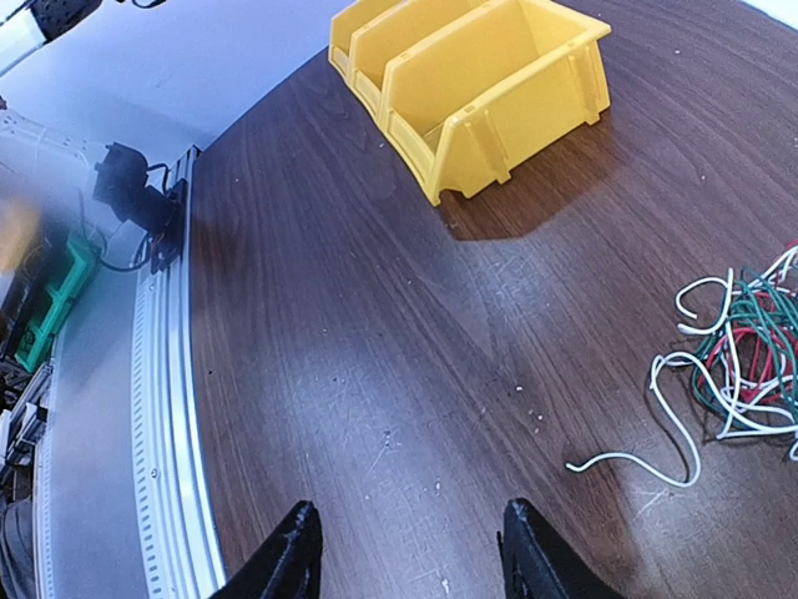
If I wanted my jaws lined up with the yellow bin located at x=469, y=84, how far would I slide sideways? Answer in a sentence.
The lateral move that lines the hand up with the yellow bin located at x=469, y=84 is 5.6cm right.
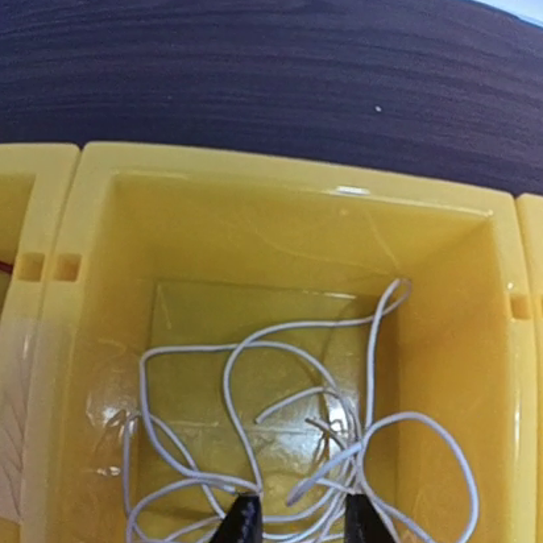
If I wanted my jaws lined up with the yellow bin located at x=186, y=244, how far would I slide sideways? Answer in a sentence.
The lateral move that lines the hand up with the yellow bin located at x=186, y=244 is 3.7cm left.
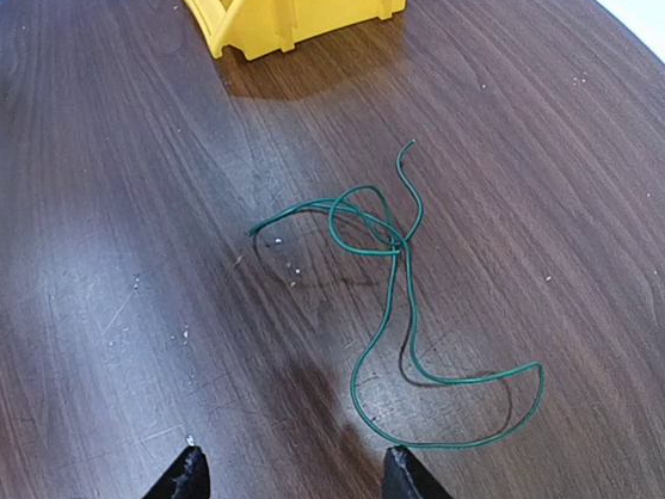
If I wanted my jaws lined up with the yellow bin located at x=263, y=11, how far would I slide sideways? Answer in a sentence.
The lateral move that lines the hand up with the yellow bin is 2.0cm left.
